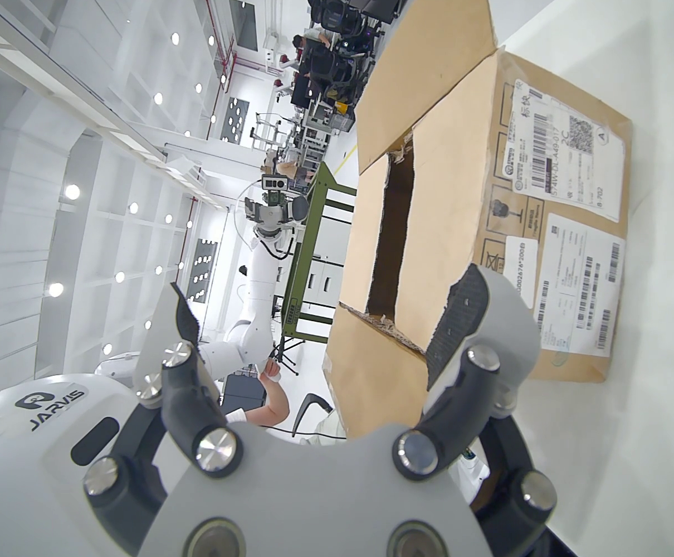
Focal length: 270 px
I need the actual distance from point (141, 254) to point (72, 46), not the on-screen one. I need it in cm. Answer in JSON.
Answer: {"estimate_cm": 390}
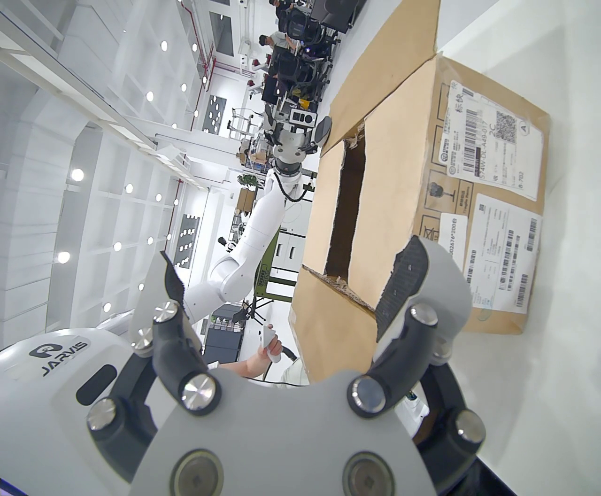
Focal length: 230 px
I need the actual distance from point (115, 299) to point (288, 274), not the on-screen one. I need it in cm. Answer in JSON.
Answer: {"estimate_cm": 571}
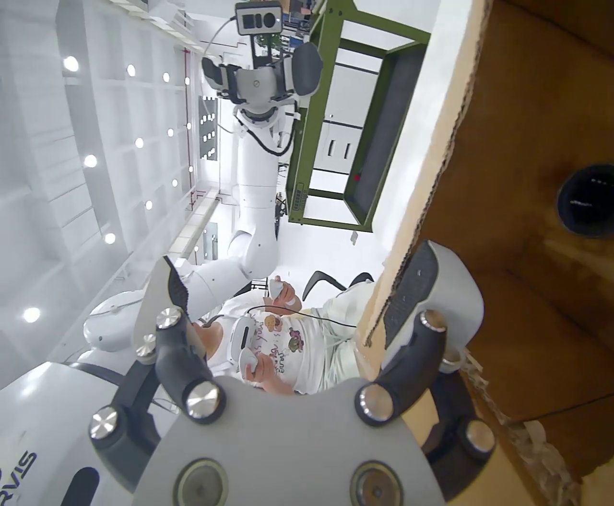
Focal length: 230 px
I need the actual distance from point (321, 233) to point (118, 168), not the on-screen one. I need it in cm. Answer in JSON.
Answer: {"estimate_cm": 468}
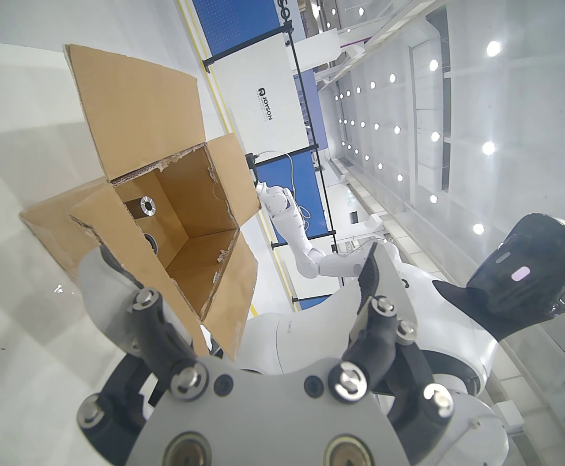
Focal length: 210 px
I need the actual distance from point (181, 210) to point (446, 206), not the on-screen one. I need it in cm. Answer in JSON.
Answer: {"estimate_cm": 617}
